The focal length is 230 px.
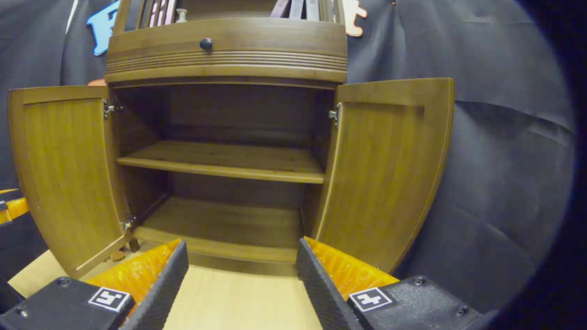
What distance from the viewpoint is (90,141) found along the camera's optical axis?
335 mm

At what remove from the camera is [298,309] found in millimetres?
476

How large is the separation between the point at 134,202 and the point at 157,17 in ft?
2.325

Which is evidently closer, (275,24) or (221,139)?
(275,24)

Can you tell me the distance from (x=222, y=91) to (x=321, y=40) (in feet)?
1.557

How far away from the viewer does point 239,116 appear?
0.773 metres

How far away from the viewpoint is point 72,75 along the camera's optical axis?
0.529 m

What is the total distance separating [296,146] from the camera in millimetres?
823

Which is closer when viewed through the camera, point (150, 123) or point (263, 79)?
point (263, 79)

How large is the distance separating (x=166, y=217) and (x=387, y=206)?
70.1 cm

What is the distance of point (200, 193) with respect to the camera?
2.719 feet

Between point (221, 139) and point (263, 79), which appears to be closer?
point (263, 79)

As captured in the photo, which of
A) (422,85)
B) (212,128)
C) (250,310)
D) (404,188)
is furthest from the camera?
(212,128)

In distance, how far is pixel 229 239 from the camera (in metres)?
0.622

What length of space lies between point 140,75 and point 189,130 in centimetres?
41.0

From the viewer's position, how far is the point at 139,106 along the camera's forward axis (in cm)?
52.6

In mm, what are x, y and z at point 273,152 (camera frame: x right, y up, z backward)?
(-61, 44, -691)

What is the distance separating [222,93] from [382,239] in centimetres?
72.5

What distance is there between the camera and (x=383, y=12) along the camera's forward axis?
88.3 cm

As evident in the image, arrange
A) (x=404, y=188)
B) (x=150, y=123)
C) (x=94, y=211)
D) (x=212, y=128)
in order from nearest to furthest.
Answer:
(x=404, y=188) → (x=94, y=211) → (x=150, y=123) → (x=212, y=128)

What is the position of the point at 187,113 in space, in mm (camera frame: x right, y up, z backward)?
(-388, 221, -738)

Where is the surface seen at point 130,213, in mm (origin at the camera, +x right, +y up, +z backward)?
(-480, -175, -520)

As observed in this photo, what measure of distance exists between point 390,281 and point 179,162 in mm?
512
